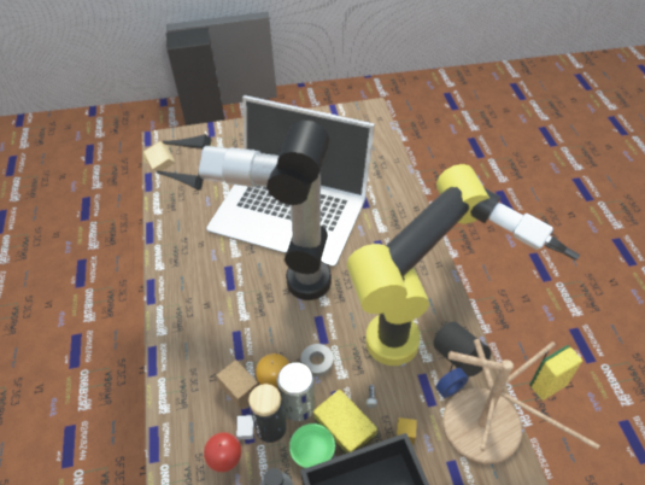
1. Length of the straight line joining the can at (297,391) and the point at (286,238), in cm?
46.7cm
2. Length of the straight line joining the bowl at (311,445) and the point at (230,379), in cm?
20.1cm
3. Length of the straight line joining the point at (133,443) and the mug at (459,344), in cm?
144.7cm
